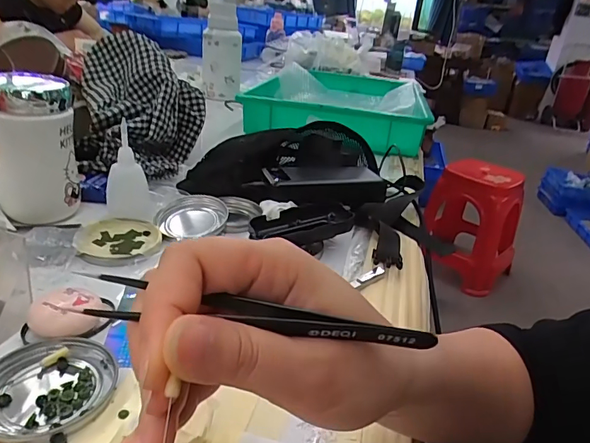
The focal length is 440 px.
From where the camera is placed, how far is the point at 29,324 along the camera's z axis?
1.028 feet

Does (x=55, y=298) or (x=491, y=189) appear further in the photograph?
(x=491, y=189)

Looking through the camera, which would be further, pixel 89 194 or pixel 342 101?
pixel 342 101

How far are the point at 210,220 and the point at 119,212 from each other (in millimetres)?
104

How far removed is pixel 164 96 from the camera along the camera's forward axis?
59.5 centimetres

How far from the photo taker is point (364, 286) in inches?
16.30

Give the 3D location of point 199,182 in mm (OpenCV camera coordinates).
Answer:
(-120, -50, 556)

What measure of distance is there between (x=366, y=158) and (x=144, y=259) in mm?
397

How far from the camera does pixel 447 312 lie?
1.748m

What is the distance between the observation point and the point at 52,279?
0.380 meters

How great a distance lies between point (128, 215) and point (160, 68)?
22.8 centimetres

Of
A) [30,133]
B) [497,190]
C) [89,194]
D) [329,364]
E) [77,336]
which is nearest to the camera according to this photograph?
[329,364]

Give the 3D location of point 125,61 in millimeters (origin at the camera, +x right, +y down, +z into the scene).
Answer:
(-244, -229, 635)

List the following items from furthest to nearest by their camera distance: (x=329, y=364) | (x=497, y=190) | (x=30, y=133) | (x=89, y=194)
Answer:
(x=497, y=190) → (x=89, y=194) → (x=30, y=133) → (x=329, y=364)

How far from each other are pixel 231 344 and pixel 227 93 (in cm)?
108.9

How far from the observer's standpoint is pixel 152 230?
0.465 meters

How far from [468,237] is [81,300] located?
7.229 ft

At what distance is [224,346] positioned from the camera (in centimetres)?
13.7

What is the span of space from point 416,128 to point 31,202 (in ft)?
1.969

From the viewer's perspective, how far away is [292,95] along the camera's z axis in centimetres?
117.8

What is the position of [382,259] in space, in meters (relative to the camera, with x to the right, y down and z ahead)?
(0.088, 0.038, 0.448)

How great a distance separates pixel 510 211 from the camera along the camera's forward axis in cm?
179.4

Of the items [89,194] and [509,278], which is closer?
[89,194]
